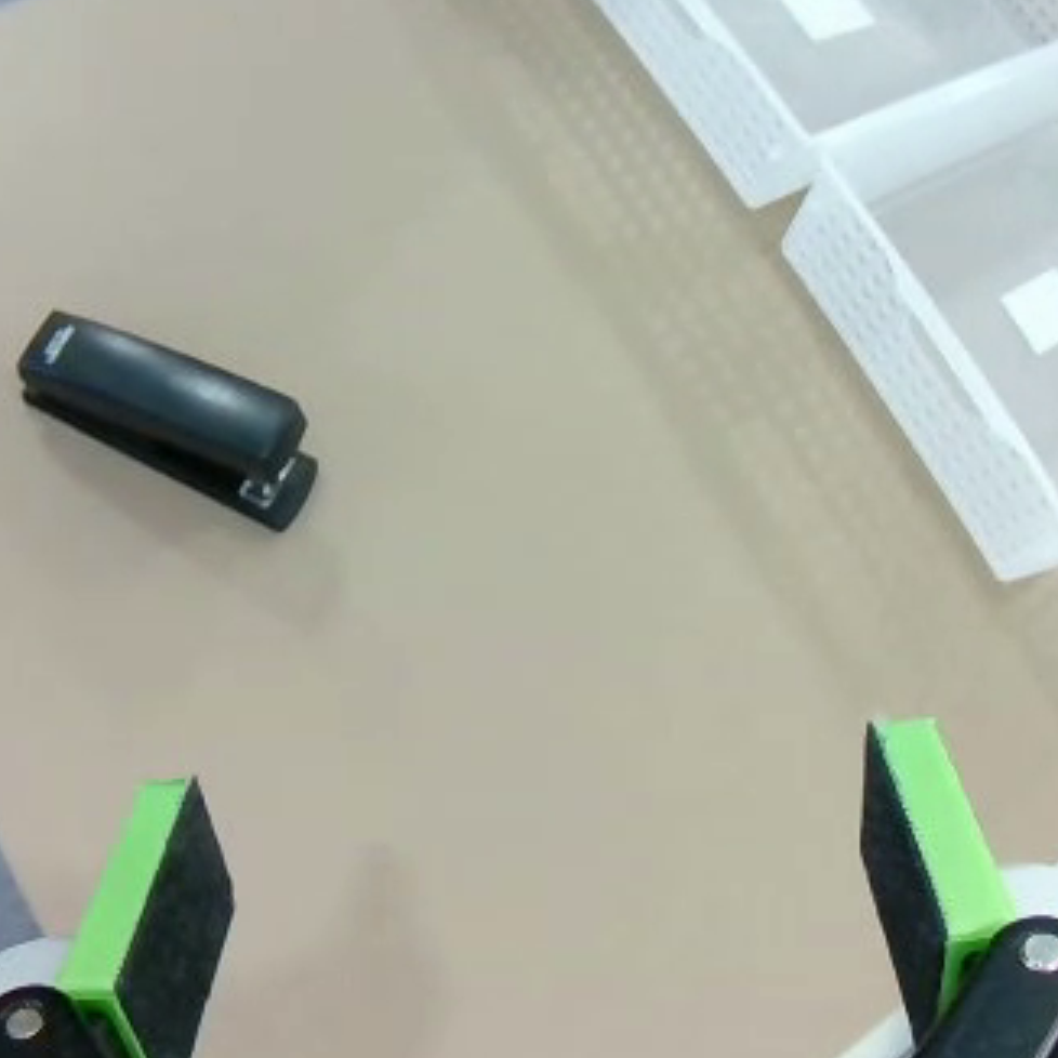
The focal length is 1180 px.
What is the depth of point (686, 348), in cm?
51.7
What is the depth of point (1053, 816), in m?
0.467
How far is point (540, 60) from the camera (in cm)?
56.3
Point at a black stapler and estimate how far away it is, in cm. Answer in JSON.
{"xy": [173, 417], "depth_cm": 40.7}
